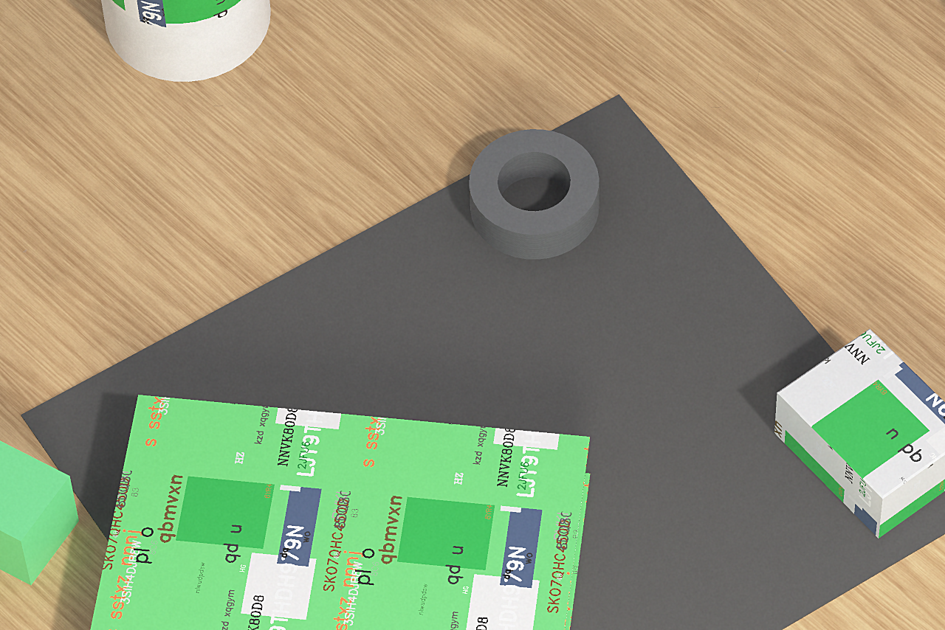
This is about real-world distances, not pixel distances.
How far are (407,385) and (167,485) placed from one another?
4.83 inches

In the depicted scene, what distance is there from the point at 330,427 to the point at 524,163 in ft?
0.56

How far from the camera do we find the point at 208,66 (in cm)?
187.1

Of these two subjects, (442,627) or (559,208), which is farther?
(559,208)

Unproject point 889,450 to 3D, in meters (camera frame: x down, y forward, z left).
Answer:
(0.056, 1.718, -0.173)

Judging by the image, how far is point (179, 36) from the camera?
72.85 inches

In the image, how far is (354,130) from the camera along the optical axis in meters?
1.86

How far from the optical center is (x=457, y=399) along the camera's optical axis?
5.832 feet

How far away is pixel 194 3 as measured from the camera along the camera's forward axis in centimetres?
183.2

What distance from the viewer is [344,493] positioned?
1.72m

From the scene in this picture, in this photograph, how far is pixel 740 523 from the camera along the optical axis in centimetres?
173.9

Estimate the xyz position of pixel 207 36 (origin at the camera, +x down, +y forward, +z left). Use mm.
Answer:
(-125, 1854, 118)

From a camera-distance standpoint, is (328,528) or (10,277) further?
(10,277)

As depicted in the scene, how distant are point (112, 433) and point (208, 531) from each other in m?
0.09

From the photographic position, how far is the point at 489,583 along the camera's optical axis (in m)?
1.69

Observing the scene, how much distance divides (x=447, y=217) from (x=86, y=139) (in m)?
0.17
